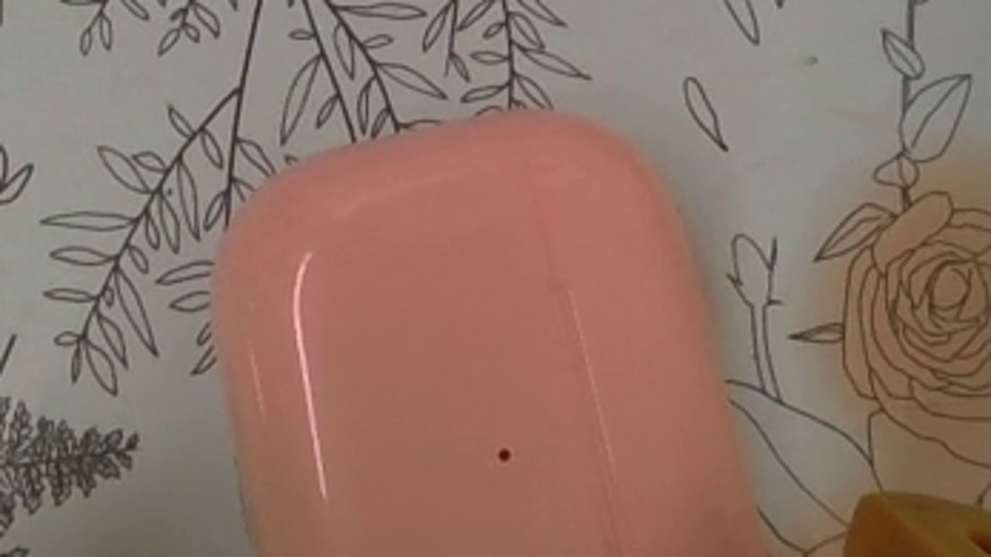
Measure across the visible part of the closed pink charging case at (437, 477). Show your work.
Real span ≈ 4.4 cm
Edge pixels: (248, 524), (728, 407)
Apparent span = √((728 − 248)² + (524 − 407)²) = 494 px
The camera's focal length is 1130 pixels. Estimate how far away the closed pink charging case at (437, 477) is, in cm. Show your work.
Distance = focal length × real span ÷ apparent span = 1130 × 4.4 ÷ 494 = 10.1 cm
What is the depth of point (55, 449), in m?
0.111
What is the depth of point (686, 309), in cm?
10.1
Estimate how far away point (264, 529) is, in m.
0.097
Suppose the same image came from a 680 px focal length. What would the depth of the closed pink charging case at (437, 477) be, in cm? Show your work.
Distance = focal length × real span ÷ apparent span = 680 × 4.4 ÷ 494 = 6.1 cm
